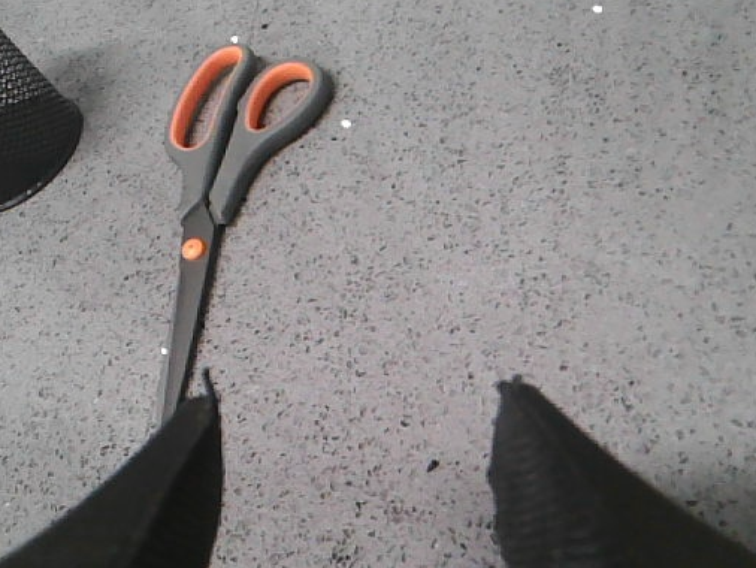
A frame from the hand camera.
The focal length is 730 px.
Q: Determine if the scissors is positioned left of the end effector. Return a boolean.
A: True
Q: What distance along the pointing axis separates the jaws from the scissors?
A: Approximately 22.9 cm.
